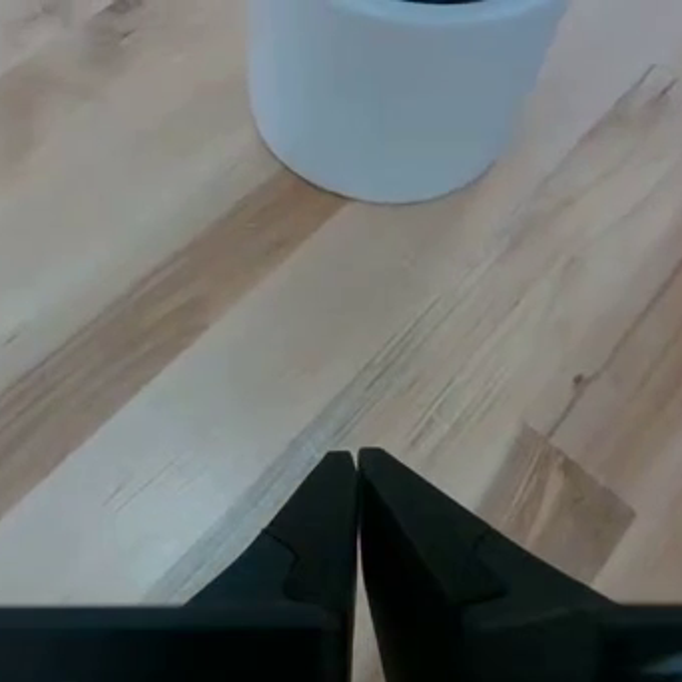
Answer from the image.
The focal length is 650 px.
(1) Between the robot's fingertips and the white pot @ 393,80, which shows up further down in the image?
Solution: the robot's fingertips
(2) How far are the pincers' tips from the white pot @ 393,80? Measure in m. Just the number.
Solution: 0.119
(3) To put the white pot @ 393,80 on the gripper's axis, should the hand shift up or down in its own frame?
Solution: up
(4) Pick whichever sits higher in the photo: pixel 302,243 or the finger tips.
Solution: pixel 302,243
